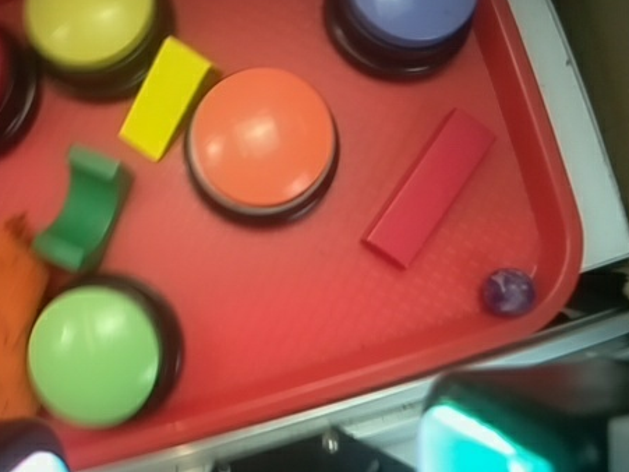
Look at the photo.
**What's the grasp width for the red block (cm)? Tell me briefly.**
The red block: about 2.9 centimeters.

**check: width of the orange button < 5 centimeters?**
nope

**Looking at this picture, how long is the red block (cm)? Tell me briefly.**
9.3 centimeters end to end.

